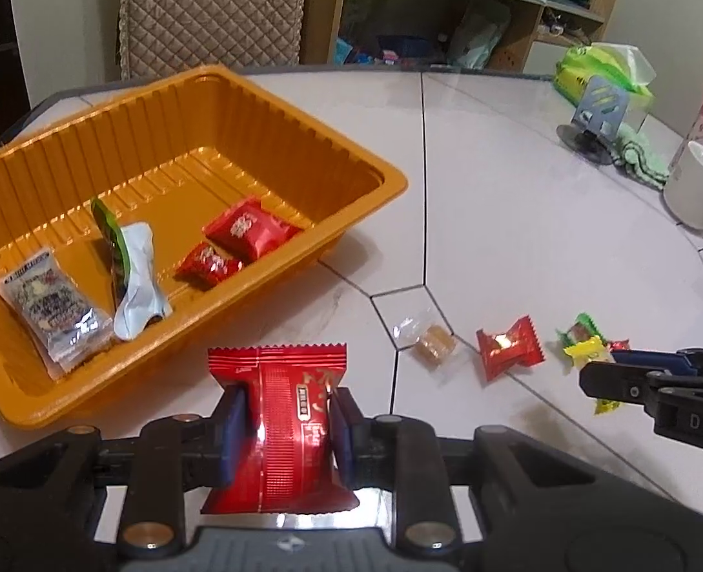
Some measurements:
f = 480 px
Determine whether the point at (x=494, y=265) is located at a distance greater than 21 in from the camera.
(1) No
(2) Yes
(1) No
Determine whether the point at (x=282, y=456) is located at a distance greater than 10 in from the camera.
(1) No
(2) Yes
(1) No
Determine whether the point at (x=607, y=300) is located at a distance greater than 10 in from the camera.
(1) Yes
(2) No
(1) Yes
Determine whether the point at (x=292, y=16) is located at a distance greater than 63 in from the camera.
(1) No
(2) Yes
(1) No
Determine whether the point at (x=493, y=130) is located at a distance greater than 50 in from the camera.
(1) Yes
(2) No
(2) No
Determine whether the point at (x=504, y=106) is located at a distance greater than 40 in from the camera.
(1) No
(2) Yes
(1) No
